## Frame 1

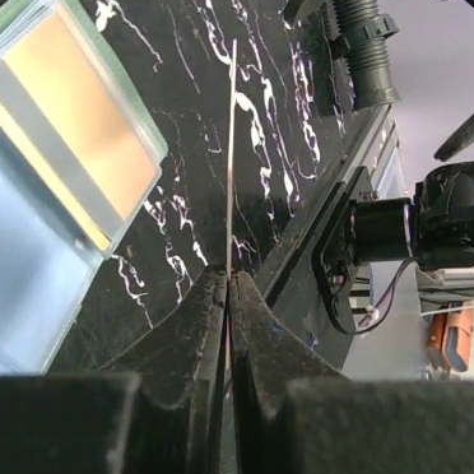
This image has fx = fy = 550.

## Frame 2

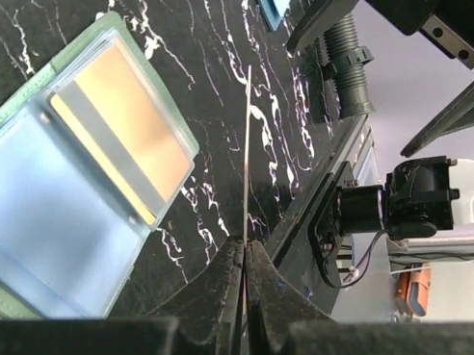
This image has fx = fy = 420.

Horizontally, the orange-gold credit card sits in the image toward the left.
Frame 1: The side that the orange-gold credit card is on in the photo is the left.
